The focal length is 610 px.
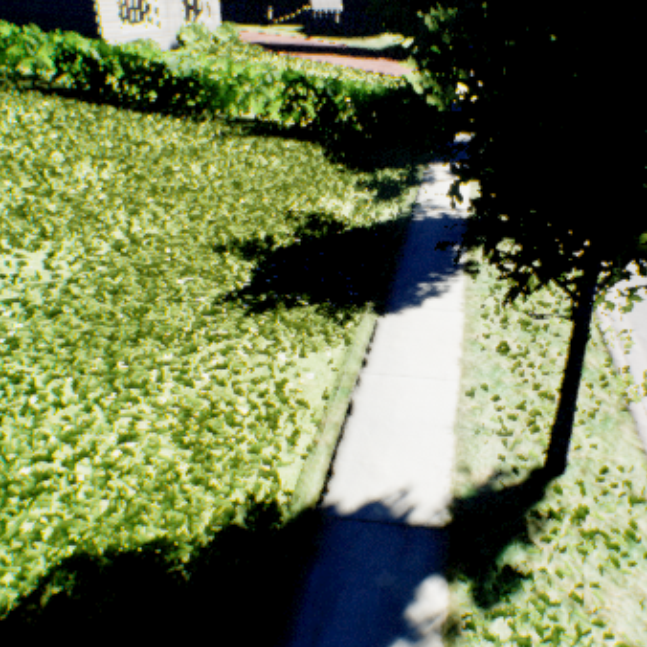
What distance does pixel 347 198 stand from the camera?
12.9 metres

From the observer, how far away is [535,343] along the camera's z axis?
773cm

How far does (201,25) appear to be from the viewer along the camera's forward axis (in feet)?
89.7

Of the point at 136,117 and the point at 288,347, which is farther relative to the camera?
the point at 136,117

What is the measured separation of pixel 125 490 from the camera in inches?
226

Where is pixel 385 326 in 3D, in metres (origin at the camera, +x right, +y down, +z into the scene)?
(0.89, 0.03, 8.28)

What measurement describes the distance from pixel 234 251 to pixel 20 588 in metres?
6.11

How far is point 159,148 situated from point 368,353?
9.11m

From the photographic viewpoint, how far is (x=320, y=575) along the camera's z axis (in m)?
4.91

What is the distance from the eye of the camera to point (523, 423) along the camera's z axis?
249 inches

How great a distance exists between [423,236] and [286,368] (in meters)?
4.92

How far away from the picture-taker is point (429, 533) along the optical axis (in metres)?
5.17

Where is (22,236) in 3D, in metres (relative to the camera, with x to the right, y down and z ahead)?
(-4.31, -1.32, 9.87)

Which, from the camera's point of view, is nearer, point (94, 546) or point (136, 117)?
point (94, 546)

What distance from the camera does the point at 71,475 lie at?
5.92 metres

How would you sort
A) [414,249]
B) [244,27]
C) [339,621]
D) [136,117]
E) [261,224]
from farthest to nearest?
[244,27]
[136,117]
[261,224]
[414,249]
[339,621]

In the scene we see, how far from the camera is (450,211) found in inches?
489

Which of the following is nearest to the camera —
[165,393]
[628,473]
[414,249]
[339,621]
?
[339,621]

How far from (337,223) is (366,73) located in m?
20.3

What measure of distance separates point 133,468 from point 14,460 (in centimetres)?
99

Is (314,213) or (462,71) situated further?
(314,213)

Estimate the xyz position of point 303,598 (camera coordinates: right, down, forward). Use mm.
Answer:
(-107, 2034, 4749)

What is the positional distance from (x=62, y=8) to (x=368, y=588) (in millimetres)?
22401
